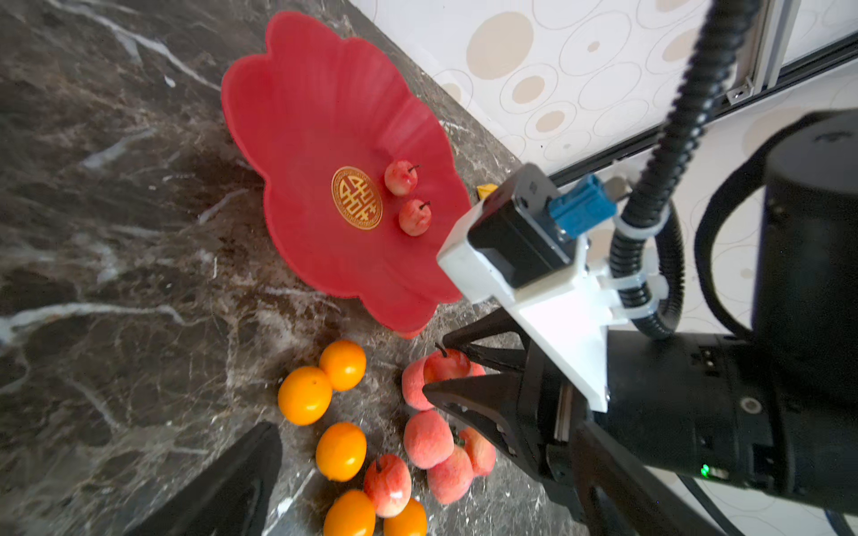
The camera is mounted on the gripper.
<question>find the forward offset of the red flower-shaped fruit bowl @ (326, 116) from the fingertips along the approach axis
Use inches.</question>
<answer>It's 9.9 in.</answer>
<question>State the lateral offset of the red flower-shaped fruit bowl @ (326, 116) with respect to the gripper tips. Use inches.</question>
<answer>Around 3.6 in left.</answer>
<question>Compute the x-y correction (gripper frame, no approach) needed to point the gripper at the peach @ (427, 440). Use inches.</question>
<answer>Shift 0.1 in right and 5.5 in down.</answer>
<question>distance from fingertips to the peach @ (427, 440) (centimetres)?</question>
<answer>Approximately 16.9 cm.</answer>
